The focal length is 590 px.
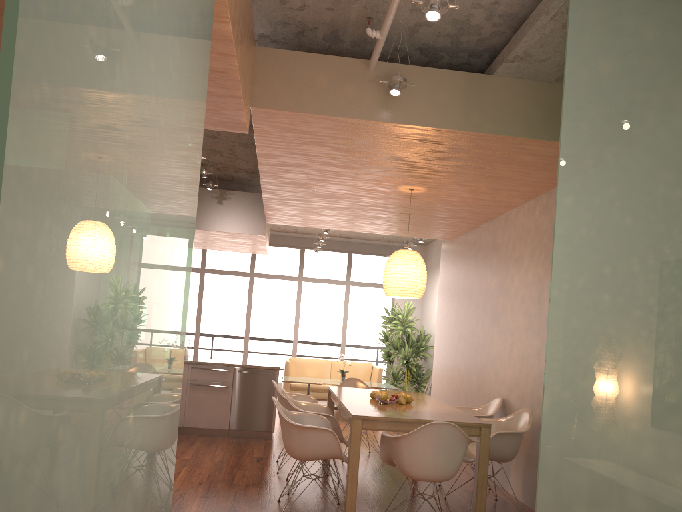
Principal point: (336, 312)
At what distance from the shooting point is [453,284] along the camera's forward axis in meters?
7.94

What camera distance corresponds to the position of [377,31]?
3.41 m

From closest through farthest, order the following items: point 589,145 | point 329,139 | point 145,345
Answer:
1. point 145,345
2. point 589,145
3. point 329,139

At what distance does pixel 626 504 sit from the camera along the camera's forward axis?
2868 millimetres

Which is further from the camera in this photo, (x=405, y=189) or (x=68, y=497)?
(x=405, y=189)

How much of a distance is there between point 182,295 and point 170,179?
43 cm

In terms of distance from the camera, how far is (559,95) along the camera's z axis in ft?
13.1

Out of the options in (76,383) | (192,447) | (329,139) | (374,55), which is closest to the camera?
(76,383)

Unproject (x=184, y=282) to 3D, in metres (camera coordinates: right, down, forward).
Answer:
(-0.46, -0.09, 1.78)

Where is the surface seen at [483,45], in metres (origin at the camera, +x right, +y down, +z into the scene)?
(0.99, -1.81, 3.97)

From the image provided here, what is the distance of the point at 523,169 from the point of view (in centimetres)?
467

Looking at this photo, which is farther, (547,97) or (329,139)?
(329,139)

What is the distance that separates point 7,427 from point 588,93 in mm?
3009

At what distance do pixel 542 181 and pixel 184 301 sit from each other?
3.98m

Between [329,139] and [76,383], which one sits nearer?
[76,383]

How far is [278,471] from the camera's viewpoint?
222 inches

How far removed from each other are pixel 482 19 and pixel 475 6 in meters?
0.15

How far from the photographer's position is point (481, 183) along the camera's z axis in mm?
5177

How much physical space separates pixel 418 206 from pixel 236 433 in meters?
3.50

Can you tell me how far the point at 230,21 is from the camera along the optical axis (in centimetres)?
240

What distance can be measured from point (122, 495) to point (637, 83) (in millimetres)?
2998

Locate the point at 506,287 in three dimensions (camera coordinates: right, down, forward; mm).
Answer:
(1751, -269, 6062)

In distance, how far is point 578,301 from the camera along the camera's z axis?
2.87m
